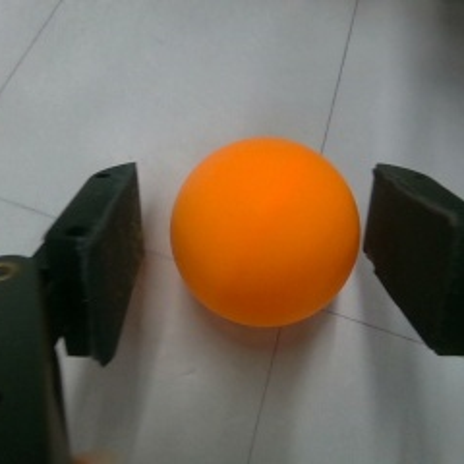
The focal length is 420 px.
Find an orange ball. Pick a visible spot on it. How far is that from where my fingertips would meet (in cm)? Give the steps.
Where the fingertips would meet: at (246, 213), depth ≈ 10.8 cm
Orange ball: at (263, 231), depth ≈ 7.5 cm
Forward = object depth − fingertip depth = 7.5 − 10.8 = -3.3 cm
Right of the fingertips ≈ 0.2 cm
Down from the fingertips ≈ 0.4 cm
Total distance = √(forward² + right² + down²) = √((-3.3)² + 0.2² + 0.4²) = 3.3 cm
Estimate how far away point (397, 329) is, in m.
0.11
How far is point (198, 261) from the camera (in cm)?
8.1
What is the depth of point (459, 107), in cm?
14.5
